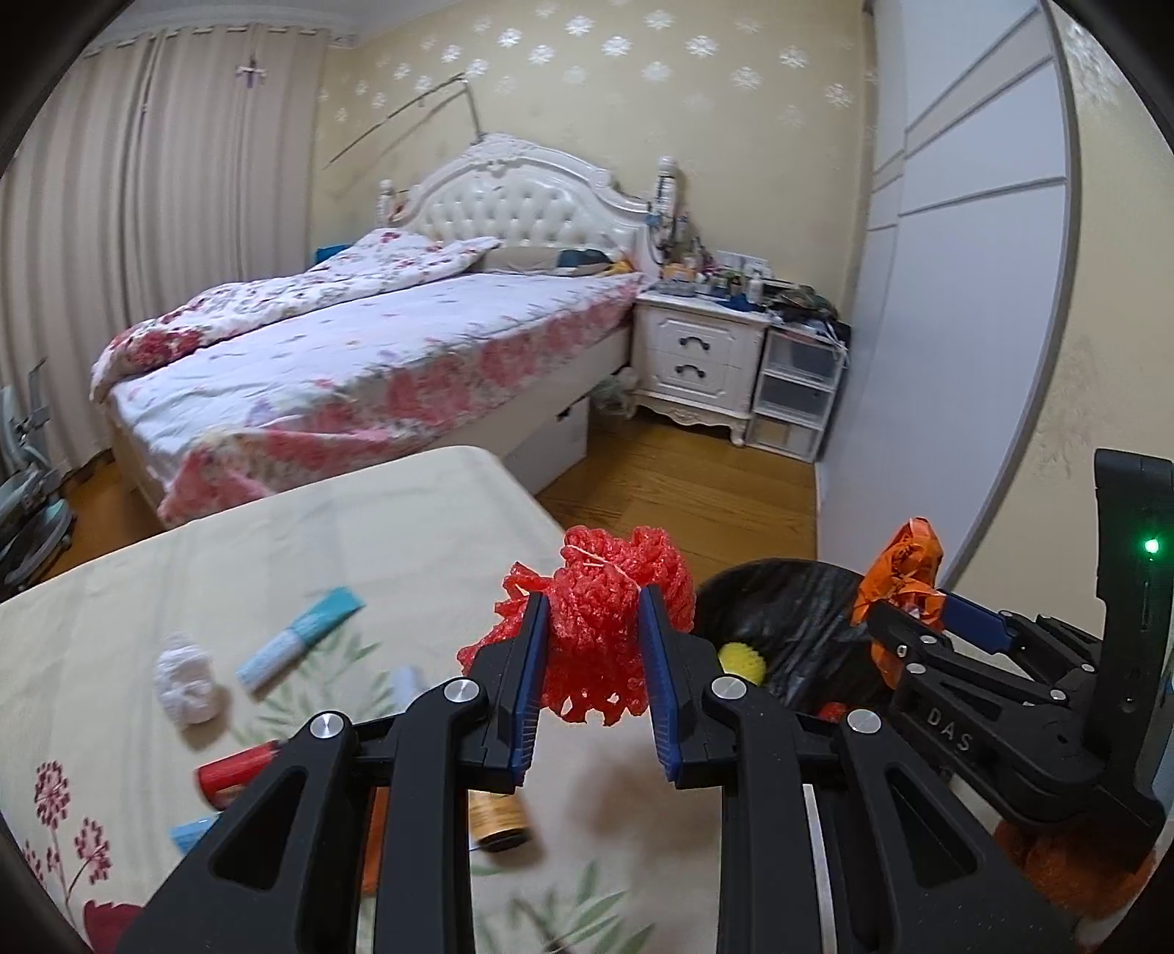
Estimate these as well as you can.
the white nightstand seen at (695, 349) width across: 0.511m
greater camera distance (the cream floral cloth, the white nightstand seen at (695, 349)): the white nightstand
